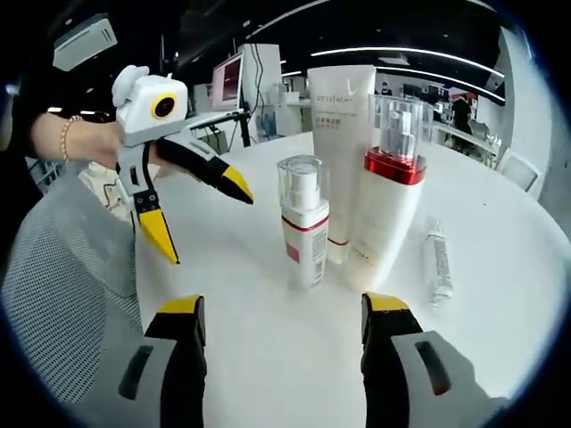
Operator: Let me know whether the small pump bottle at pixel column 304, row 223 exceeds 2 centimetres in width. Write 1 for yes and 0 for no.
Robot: 1
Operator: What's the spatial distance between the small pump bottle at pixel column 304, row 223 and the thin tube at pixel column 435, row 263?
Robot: 15.0 centimetres.
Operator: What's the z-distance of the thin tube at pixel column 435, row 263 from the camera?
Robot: 14.1 centimetres.
